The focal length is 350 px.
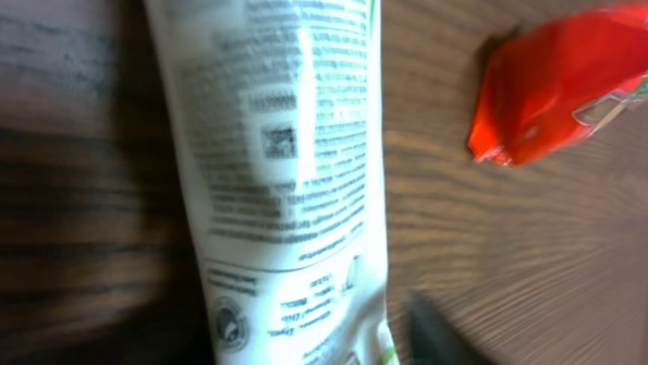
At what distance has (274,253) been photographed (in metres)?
0.063

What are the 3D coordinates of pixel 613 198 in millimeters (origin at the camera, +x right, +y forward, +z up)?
(302, 360, -17)

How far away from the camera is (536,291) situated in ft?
0.816

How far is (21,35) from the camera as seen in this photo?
0.227 ft

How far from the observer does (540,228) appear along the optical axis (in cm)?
24.4

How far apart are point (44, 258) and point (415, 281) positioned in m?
0.132

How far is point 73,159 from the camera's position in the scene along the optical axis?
0.249 feet

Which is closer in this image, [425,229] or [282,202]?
[282,202]

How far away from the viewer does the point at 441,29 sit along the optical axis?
155mm

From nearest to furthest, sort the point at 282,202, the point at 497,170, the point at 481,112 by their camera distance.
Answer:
the point at 282,202, the point at 481,112, the point at 497,170

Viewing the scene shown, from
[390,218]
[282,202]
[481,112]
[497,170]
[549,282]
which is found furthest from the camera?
[549,282]

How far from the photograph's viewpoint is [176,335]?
93 millimetres

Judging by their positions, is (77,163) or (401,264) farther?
(401,264)

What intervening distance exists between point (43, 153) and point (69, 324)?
0.123ft

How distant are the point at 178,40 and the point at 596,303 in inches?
17.42

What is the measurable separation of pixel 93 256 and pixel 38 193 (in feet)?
0.057

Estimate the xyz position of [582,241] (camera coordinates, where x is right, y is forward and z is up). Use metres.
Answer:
(0.229, 0.307, -0.052)

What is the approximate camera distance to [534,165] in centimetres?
22.8

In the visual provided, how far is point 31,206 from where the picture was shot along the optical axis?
72mm

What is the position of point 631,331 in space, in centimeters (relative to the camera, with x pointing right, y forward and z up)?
(41.7, 47.1, -20.3)

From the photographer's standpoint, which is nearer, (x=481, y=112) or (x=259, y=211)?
(x=259, y=211)

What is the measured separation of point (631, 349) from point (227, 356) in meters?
0.630

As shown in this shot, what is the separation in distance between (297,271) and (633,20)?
15.1 cm
